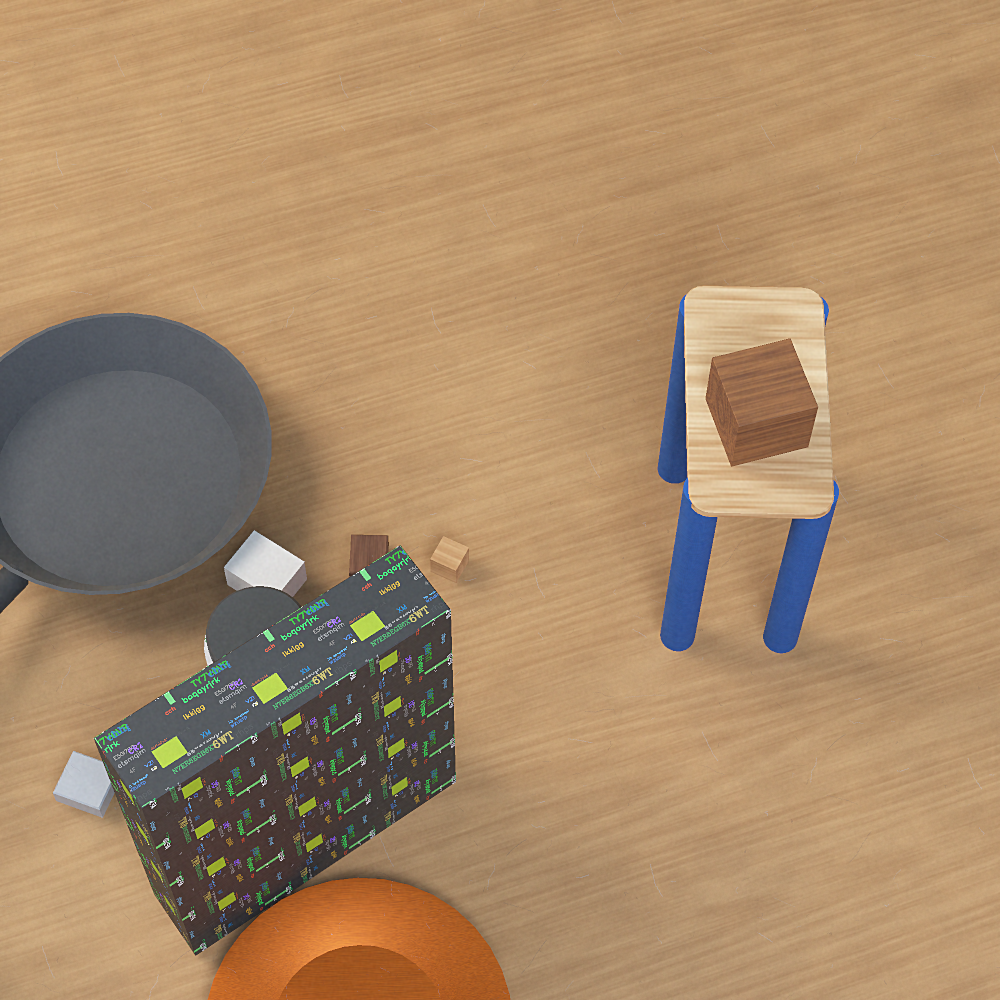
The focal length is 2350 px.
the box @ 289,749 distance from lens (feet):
4.7
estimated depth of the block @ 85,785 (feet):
5.4
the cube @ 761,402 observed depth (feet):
4.9
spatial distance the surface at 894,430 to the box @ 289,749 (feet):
2.0
